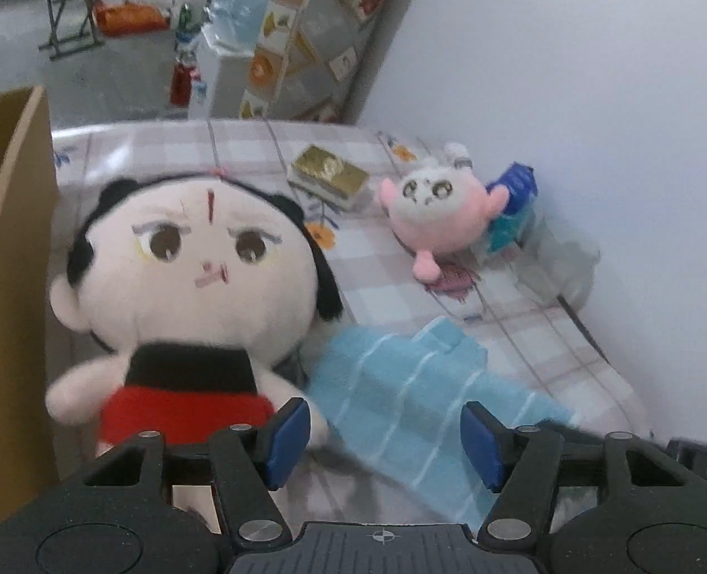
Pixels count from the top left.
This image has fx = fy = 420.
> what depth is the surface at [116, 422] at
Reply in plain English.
I'd say 157 millimeters.
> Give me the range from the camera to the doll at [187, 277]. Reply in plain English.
Depth: 183 millimeters.
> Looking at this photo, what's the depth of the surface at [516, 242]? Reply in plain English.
The camera is 432 millimeters from the surface at [516, 242].
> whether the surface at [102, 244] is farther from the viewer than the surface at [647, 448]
Yes.
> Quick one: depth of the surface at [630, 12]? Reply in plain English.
About 314 millimeters.
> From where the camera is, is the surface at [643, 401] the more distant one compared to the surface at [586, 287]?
No.
